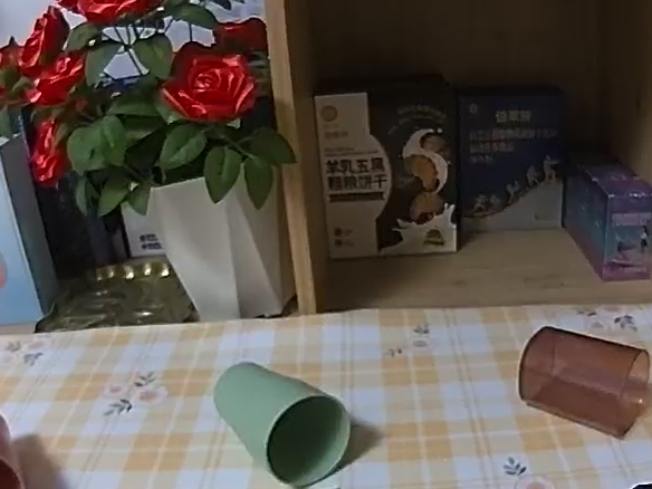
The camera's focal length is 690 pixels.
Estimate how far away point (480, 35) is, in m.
0.901
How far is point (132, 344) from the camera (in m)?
0.704
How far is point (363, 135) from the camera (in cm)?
83.8
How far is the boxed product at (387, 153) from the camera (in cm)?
90.2
